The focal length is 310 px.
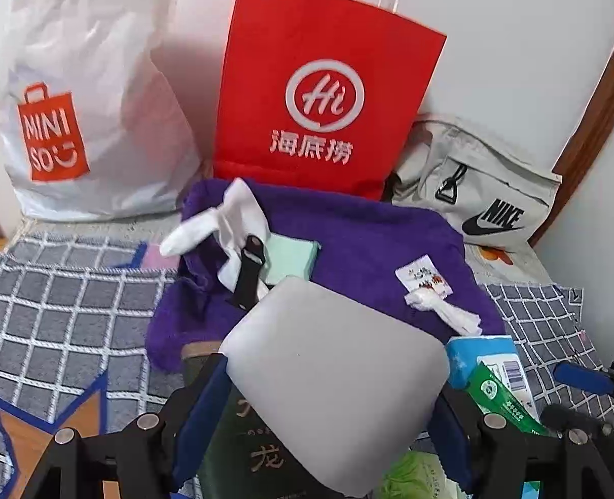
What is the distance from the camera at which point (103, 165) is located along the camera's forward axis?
24.2 centimetres

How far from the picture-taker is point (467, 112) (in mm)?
459

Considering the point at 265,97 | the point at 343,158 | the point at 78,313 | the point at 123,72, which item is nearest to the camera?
the point at 123,72

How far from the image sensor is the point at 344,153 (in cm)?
36.3

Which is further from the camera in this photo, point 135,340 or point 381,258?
point 381,258

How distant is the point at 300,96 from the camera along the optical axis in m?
0.31

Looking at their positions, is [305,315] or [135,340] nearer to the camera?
[305,315]

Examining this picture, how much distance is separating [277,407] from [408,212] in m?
0.37

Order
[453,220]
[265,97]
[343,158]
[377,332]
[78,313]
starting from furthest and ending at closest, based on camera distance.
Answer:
1. [453,220]
2. [343,158]
3. [265,97]
4. [78,313]
5. [377,332]

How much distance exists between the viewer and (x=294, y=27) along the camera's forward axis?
254 millimetres

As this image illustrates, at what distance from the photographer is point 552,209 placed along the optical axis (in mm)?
584

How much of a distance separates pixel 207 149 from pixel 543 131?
25.70 inches

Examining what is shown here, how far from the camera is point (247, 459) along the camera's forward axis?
0.14 m

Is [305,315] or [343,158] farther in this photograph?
[343,158]

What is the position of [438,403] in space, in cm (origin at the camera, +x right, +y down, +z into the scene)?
(4.1, 4.7, 8.2)

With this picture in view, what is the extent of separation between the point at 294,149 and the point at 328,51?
12.3 centimetres

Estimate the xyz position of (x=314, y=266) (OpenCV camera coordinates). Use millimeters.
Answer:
(8, 19, 336)

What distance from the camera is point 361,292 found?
327 mm

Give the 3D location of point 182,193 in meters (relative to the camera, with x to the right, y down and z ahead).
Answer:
(-0.146, -0.068, 0.343)

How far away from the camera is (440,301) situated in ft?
1.02

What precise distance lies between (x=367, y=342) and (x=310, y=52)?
0.968 feet

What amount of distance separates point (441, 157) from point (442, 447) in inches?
15.99

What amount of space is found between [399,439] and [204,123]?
44.0cm
